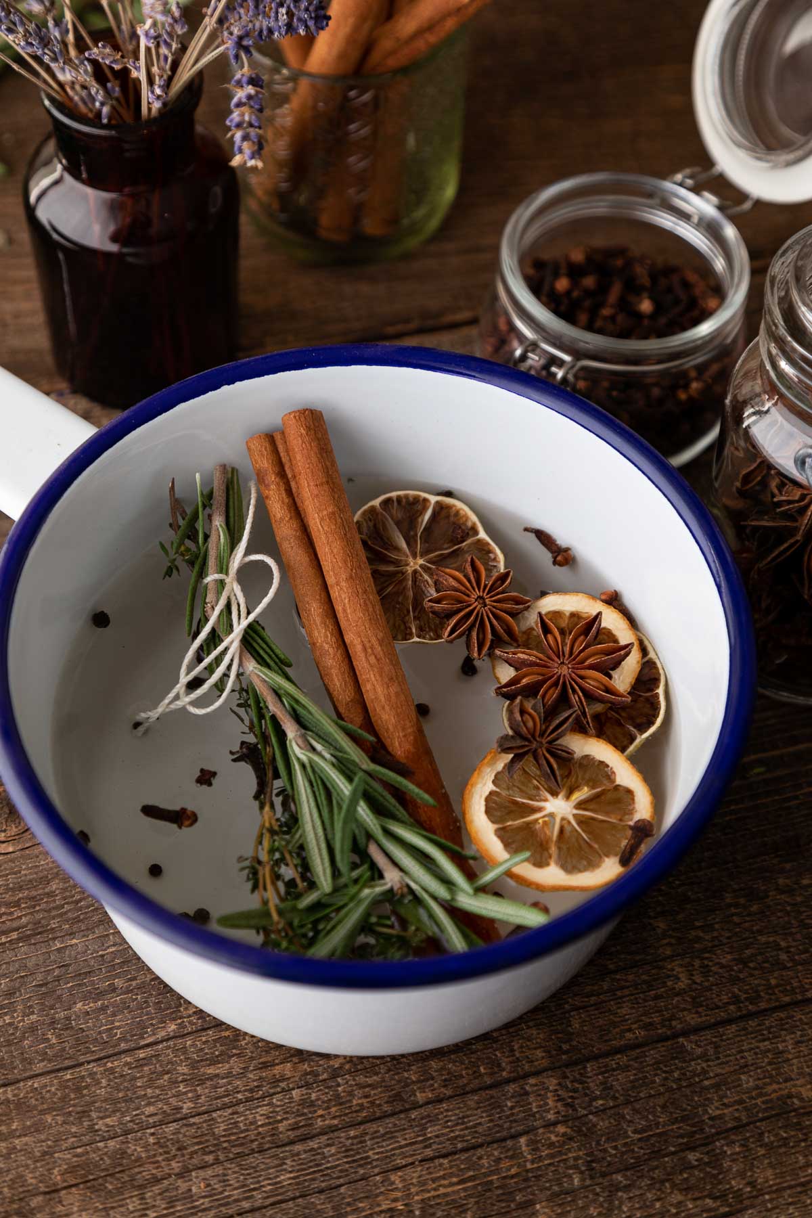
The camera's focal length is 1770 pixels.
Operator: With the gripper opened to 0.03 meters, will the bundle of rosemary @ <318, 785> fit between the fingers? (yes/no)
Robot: No
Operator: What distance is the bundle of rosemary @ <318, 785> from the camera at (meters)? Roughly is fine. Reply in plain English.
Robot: The bundle of rosemary @ <318, 785> appears at a camera distance of 0.36 meters.
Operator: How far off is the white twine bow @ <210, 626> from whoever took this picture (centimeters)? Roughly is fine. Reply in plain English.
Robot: From where the picture was taken, the white twine bow @ <210, 626> is about 38 centimeters away.
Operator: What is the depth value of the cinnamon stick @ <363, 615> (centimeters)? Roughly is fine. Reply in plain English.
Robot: The cinnamon stick @ <363, 615> has a depth from the camera of 40 centimeters.
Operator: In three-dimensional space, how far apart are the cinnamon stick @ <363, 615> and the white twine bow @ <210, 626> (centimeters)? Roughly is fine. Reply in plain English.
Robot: The estimated distance from the white twine bow @ <210, 626> to the cinnamon stick @ <363, 615> is 4 centimeters.
